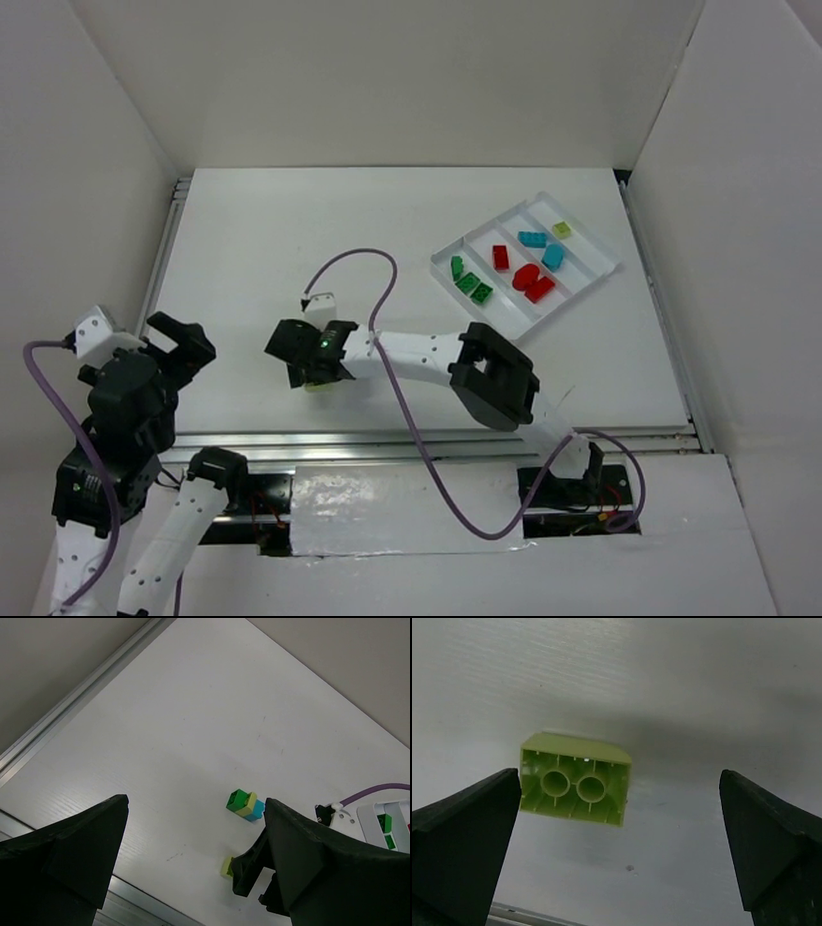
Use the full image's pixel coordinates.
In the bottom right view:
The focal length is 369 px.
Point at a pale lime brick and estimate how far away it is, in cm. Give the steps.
Position in the image: (575, 779)
Endpoints: (519, 769), (629, 786)
Size in the image = sqrt((629 - 519)^2 + (786 - 769)^2) = 111 px
True size: about 4.7 cm
Depth = focal length * true size / size in the image = 369 * 4.7 / 111 = 15.6 cm
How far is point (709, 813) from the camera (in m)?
0.179
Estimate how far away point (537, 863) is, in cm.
19.6
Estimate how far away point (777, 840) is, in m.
0.091
